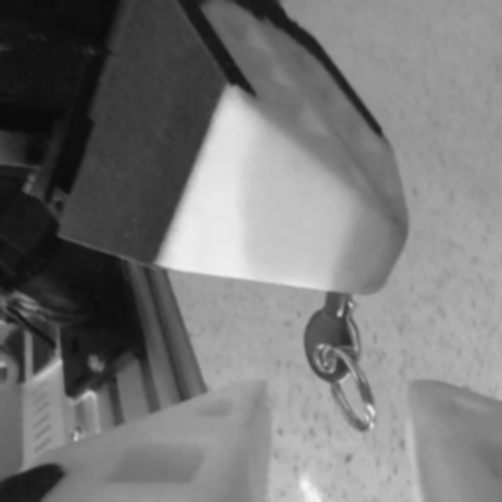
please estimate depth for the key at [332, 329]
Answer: 10.3 centimeters.
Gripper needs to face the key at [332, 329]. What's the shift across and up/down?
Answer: 0.1 centimeters left and 0.5 centimeters up.
